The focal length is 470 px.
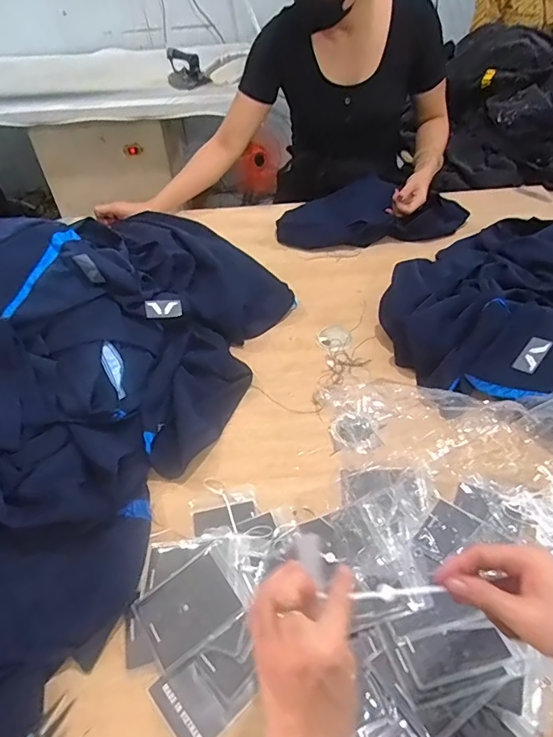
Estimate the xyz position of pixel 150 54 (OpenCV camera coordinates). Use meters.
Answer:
(-0.443, -1.103, 1.666)

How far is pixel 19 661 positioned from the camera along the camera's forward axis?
0.471 m

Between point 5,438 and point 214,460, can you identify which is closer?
point 5,438

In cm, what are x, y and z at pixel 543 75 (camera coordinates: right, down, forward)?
(64.6, -71.0, 114.6)

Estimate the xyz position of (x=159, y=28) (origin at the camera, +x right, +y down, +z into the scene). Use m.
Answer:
(-0.494, -1.436, 2.000)

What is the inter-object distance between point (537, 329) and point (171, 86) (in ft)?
5.270

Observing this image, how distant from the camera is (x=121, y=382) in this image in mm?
660

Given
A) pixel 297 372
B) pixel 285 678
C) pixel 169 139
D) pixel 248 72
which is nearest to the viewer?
pixel 285 678

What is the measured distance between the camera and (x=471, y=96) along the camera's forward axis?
1.204 metres

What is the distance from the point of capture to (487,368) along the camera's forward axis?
0.689 m

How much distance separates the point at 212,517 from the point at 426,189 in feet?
2.631

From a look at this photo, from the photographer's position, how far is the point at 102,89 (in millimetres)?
1734

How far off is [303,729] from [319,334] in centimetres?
60.2

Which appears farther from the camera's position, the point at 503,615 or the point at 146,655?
the point at 146,655

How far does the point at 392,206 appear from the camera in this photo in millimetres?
1034

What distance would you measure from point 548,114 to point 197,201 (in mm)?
1607

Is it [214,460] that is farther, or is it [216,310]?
[216,310]

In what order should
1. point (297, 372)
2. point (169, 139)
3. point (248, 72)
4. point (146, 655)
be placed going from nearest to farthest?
point (146, 655) → point (297, 372) → point (248, 72) → point (169, 139)

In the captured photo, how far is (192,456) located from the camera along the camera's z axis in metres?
0.669

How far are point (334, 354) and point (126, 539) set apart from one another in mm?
427

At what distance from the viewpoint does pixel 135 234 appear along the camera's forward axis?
871 mm

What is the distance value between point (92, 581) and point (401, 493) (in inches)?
15.24

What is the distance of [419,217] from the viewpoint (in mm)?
1015
